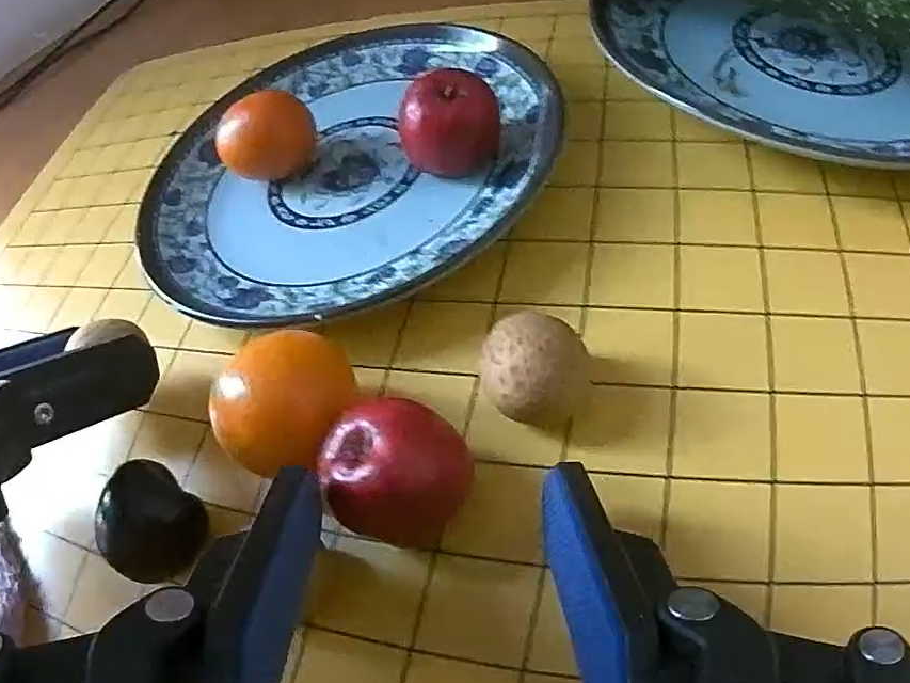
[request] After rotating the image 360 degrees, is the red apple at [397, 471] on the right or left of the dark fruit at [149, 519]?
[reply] Right
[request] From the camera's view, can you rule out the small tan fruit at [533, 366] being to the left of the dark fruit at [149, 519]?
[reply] Yes
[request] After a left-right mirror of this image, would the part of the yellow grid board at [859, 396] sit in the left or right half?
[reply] Left
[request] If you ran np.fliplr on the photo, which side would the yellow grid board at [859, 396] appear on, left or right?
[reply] Left
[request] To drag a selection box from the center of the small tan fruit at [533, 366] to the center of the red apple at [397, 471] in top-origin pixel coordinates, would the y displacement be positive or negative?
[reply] Positive
